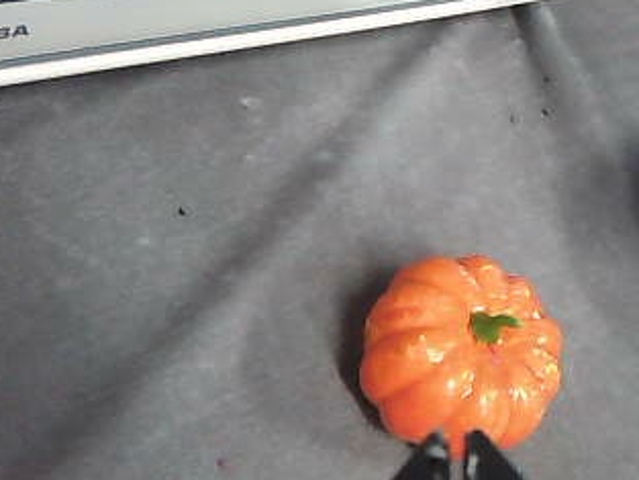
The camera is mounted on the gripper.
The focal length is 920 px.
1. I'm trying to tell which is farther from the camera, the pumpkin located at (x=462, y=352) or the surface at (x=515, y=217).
The surface at (x=515, y=217) is more distant.
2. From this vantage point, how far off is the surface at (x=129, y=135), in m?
0.407 m from the camera.
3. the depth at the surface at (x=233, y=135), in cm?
42.4 cm, roughly.
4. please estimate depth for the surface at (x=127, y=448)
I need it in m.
It's 0.344 m away.
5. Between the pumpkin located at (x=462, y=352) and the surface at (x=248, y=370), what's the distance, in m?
0.085 m or so.
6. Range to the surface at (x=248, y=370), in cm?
The surface at (x=248, y=370) sits about 37.2 cm away.
